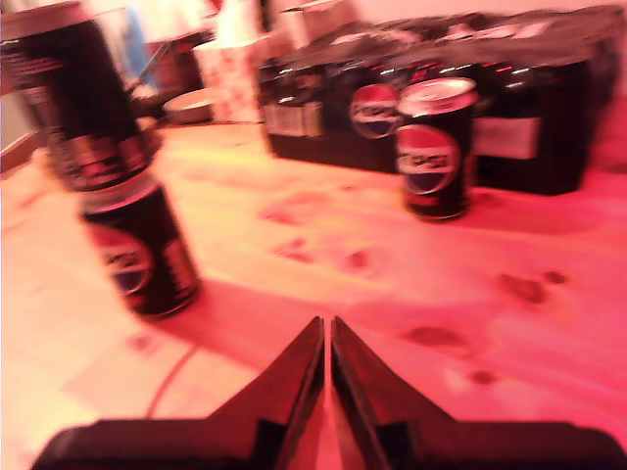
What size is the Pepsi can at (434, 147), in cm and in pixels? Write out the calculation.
Actual span ≈ 12.4 cm
Edge pixels: (432, 219), (437, 78)
Apparent span = sqrt((437 - 432)^2 + (219 - 78)^2) = 141 px
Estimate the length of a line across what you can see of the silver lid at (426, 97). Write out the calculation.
Actual span ≈ 6.0 cm
Edge pixels: (399, 102), (474, 90)
Apparent span = sqrt((474 - 399)^2 + (102 - 90)^2) = 76 px
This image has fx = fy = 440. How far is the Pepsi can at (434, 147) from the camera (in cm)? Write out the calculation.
Depth = focal length * actual span / apparent span = 440 * 12.4 / 141 = 38.7 cm
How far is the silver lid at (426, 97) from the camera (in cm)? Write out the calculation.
Depth = focal length * actual span / apparent span = 440 * 6.0 / 76 = 34.7 cm
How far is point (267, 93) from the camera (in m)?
0.559
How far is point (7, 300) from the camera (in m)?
0.427
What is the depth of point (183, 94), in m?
0.899
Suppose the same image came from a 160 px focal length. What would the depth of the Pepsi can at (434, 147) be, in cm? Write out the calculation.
Depth = focal length * actual span / apparent span = 160 * 12.4 / 141 = 14.1 cm
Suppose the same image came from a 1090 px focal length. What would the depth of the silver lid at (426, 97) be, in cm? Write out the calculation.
Depth = focal length * actual span / apparent span = 1090 * 6.0 / 76 = 86.1 cm
